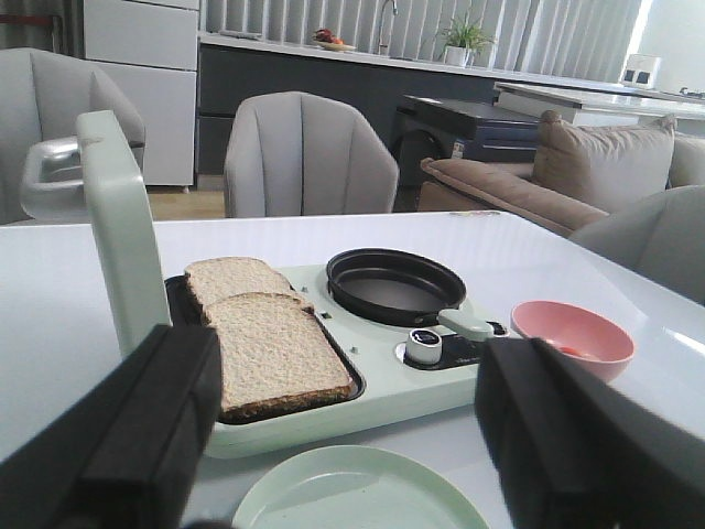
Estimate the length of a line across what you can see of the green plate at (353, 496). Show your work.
True size ≈ 15.6 cm
Opposite edges: (251, 487), (456, 487)
Size in pixels = 456 - 251 = 205 px
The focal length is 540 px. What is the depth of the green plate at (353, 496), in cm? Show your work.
Depth = focal length * true size / size in pixels = 540 * 15.6 / 205 = 41.1 cm
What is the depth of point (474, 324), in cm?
50.8
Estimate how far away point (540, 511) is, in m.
0.078
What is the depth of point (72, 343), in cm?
56.1
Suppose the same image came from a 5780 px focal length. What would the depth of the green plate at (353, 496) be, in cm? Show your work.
Depth = focal length * true size / size in pixels = 5780 * 15.6 / 205 = 439.8 cm
